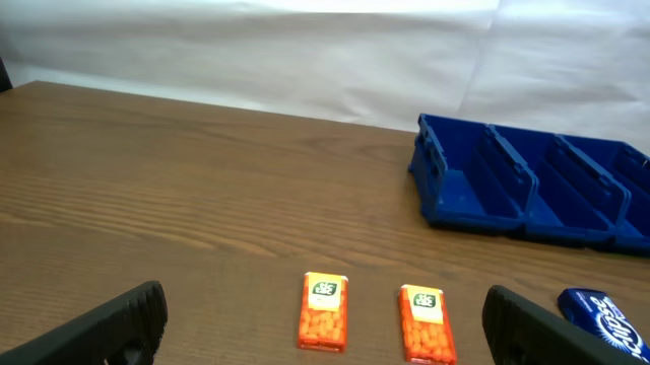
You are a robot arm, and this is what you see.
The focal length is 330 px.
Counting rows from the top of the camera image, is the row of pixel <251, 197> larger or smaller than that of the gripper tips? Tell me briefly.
The row number is smaller for pixel <251, 197>.

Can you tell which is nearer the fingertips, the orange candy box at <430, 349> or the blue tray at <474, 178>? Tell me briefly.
closer: the orange candy box

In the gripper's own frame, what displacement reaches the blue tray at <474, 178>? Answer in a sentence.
Go 0.197 m to the right, 0.126 m down and 0.357 m forward.

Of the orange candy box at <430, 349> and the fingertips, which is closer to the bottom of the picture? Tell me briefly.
The orange candy box at <430, 349> is closer to the bottom edge than the fingertips.

